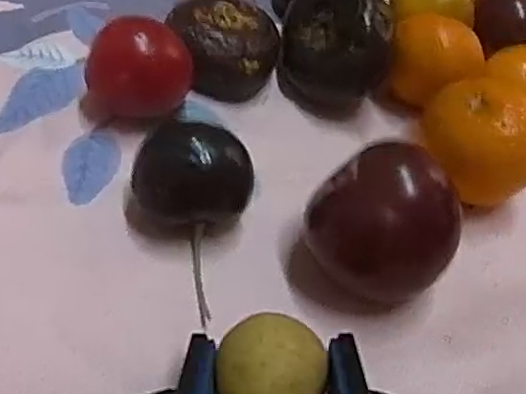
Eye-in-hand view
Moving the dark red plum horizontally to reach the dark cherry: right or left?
Left.
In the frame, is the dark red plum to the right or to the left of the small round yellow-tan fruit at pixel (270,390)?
Right.
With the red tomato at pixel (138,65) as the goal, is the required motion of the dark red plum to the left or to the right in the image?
Left.
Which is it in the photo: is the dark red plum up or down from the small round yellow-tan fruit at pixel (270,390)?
Up.
